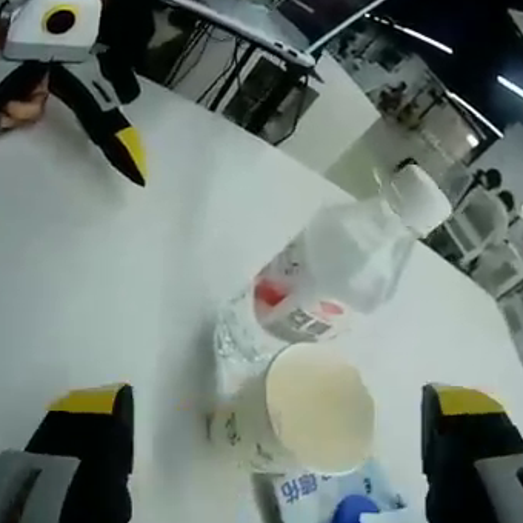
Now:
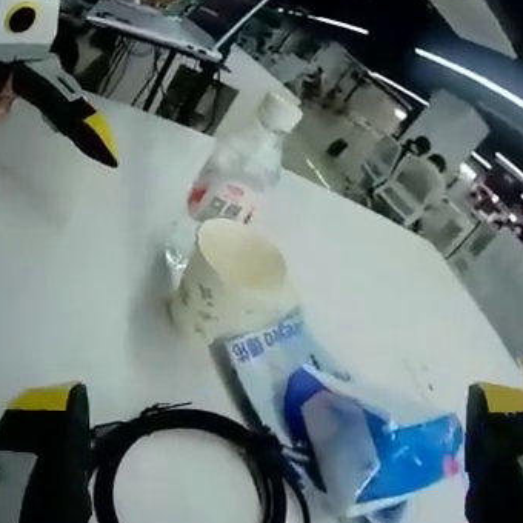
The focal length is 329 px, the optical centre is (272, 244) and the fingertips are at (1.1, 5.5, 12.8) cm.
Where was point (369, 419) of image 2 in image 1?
out of view
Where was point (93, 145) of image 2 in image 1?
[124, 161]
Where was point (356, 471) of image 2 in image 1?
out of view
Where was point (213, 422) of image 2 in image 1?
out of view
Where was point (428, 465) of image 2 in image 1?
out of view
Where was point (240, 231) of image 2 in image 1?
[323, 371]
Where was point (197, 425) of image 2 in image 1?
out of view
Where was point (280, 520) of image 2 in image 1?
out of view
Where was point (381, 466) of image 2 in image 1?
out of view
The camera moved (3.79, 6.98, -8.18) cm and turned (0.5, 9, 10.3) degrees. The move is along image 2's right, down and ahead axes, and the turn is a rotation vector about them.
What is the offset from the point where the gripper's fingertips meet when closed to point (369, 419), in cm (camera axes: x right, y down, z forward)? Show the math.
Match in image 1: out of view, so can't triangulate
Estimated depth ≈ 19.0 cm
Right of the camera ≈ 6.5 cm
Down from the camera ≈ 11.7 cm
Offset = (right, down, depth) − fingertips = (6.5, 11.7, 19.0) − (1.1, 5.5, 12.8) = (5.4, 6.2, 6.2) cm
Between the fingers? no
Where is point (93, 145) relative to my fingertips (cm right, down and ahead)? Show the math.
Match in image 1: (124, 161)
Lens distortion: too large to triangulate
Estimated depth ≈ 22.5 cm
Right of the camera ≈ -14.4 cm
Down from the camera ≈ -7.9 cm
Offset = (right, down, depth) − fingertips = (-14.4, -7.9, 22.5) − (1.1, 5.5, 12.8) = (-15.5, -13.4, 9.7) cm
Between the fingers? no
